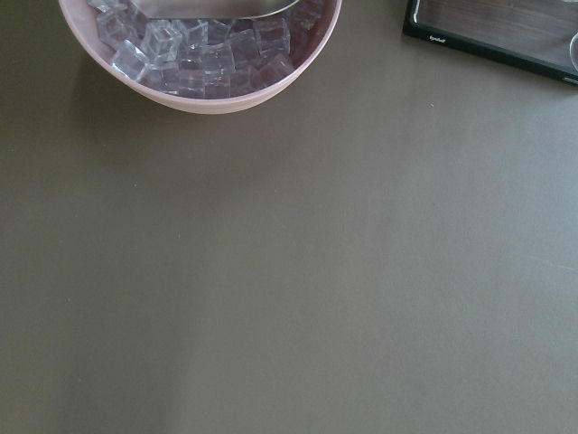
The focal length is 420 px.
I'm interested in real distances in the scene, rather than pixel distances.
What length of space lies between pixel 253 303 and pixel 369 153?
0.566 ft

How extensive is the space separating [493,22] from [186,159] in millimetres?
329

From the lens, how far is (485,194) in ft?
1.301

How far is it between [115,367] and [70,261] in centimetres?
9.4

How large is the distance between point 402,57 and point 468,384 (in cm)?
30.9

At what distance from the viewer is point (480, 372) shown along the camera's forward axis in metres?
0.375

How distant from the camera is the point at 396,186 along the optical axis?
0.387m

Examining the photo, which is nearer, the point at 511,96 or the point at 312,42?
the point at 312,42

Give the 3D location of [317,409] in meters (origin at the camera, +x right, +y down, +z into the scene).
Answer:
(0.023, 0.164, 0.354)

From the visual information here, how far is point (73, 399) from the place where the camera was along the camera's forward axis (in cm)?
33.3

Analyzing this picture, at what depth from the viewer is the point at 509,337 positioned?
1.254ft

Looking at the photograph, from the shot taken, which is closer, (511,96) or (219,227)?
(219,227)

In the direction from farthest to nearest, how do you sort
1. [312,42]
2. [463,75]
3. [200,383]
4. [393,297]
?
[463,75] → [393,297] → [200,383] → [312,42]

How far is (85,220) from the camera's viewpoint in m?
0.351

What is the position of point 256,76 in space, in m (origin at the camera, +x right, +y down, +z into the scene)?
(-0.025, -0.106, 0.317)

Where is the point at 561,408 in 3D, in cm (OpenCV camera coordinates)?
(24.9, 17.6, 38.0)

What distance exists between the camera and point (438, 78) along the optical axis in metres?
0.405

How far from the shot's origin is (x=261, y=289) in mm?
361

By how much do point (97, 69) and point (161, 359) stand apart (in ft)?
0.841

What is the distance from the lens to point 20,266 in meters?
0.340

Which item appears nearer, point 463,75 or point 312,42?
point 312,42

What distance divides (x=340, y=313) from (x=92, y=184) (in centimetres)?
24.0

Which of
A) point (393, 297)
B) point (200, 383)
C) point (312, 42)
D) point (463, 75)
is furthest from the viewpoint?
point (463, 75)
